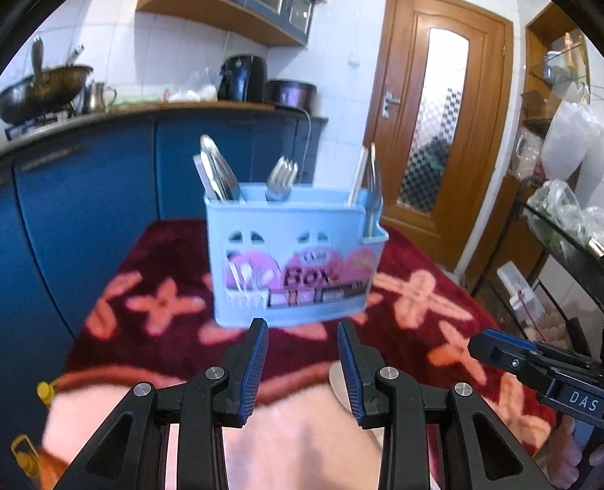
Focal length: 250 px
[request] is pixel x=433, y=275 behind pixel x=167, y=323 depth-wise
Return a boolean.
[reply] True
[request] By what amount is pixel x=334, y=176 deeper than pixel x=335, y=323? Roughly is fine.
[reply] Around 1.39 meters.
[request] In the actual world, pixel x=472, y=306 is how far from pixel x=335, y=323? Roughly is fine.
[reply] Around 0.25 meters.
